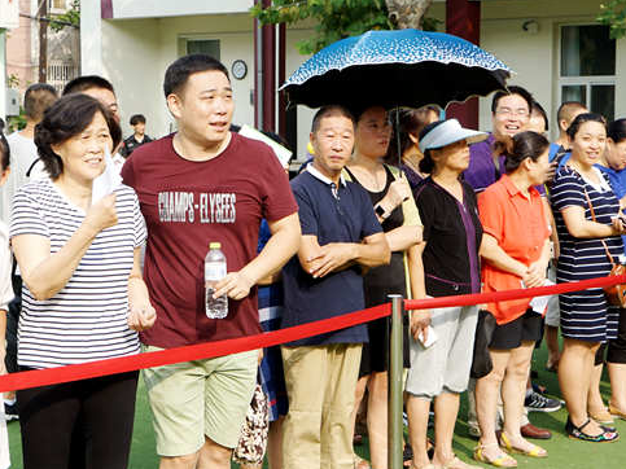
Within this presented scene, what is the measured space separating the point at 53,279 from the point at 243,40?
17.8 metres

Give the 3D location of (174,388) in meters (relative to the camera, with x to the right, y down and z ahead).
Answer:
(-0.51, 0.57, 4.16)

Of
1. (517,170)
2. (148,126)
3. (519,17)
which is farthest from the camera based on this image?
(148,126)

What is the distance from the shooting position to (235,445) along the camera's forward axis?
4340 millimetres

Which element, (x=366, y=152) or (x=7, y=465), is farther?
(x=366, y=152)

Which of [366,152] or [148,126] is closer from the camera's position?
[366,152]

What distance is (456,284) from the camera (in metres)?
5.85

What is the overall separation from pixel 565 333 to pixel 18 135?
3.37 meters

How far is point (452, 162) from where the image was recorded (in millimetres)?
5778

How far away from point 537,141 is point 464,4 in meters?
11.8

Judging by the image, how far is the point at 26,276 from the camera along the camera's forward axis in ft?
12.5

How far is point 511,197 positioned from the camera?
20.3 feet

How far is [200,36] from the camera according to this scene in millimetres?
21735

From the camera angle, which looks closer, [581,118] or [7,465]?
[7,465]

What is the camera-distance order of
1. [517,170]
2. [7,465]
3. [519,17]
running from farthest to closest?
1. [519,17]
2. [517,170]
3. [7,465]

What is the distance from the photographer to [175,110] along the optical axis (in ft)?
14.0

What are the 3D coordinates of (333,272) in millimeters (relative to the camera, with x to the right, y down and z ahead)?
(90, 167, 4966)

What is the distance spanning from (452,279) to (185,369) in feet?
6.82

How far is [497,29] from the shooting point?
61.0 feet

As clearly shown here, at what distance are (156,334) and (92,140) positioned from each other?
790mm

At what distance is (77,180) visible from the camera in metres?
3.97

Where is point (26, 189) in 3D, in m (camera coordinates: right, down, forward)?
(-1.01, -0.16, 3.95)

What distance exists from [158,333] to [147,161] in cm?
65
